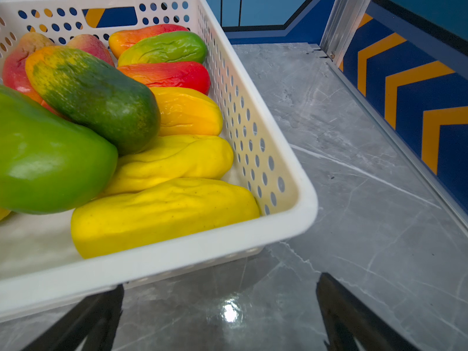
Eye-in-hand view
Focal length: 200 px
Is the gripper's horizontal pixel coordinate smaller or larger than the mango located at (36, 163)'s, when x is measured from the left edge of the camera image?
Larger.

Turn the photo upside down with a half-turn. Is the yellow fruit located at (186, 206) then to the right or left of the mango?
Left.

